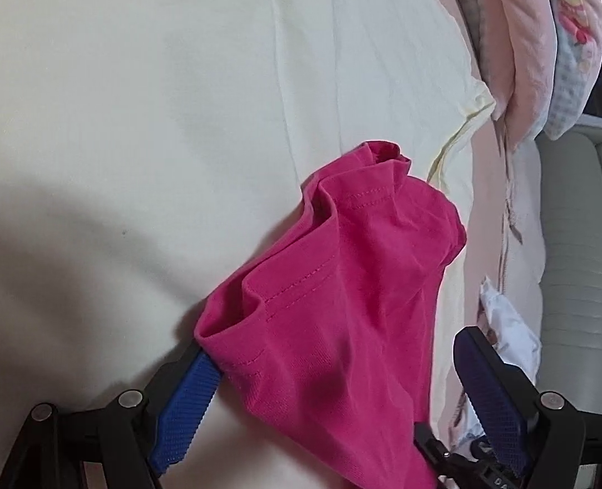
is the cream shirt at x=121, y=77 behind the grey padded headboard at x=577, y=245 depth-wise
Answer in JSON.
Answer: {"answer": false}
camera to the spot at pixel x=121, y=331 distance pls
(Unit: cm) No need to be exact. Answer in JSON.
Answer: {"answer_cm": 9}
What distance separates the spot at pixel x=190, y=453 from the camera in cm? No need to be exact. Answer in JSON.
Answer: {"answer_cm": 10}
